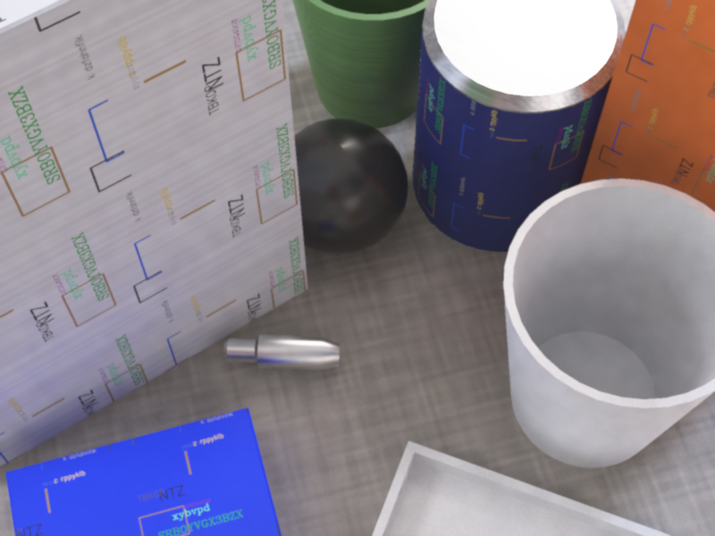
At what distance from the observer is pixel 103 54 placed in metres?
0.318

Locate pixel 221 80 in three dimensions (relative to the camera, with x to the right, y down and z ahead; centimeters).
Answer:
(-4.1, -5.6, 35.6)

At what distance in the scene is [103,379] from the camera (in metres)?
0.459

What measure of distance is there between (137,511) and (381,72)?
20.3cm

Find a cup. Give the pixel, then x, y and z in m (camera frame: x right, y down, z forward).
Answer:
[609,318], at (0.101, 0.020, 0.479)

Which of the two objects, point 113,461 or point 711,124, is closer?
point 711,124

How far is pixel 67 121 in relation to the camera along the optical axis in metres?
0.330

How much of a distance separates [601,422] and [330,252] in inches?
5.56

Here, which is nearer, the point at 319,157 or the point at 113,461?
the point at 113,461

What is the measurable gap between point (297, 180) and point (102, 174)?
0.291 ft

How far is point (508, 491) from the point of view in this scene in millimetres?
455

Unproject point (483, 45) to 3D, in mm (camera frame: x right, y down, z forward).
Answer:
(45, -80, 427)

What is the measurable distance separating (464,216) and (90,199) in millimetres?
177

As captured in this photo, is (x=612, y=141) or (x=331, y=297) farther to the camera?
(x=331, y=297)

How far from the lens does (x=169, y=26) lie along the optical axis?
0.324m

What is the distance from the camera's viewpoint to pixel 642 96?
414 mm

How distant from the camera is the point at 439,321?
49.7cm

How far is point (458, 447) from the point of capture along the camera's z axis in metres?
0.471
